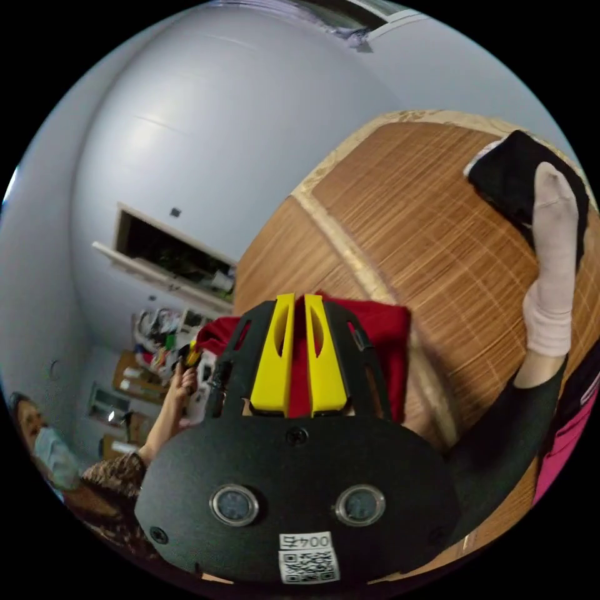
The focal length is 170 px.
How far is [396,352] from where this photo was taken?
0.290 metres

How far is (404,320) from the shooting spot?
305mm

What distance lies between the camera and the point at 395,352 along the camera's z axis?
291 mm
